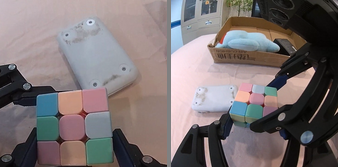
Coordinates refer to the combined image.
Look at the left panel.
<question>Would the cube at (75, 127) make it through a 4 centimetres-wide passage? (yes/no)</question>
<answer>Yes.</answer>
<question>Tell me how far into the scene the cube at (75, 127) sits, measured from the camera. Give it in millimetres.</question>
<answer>About 104 millimetres.</answer>
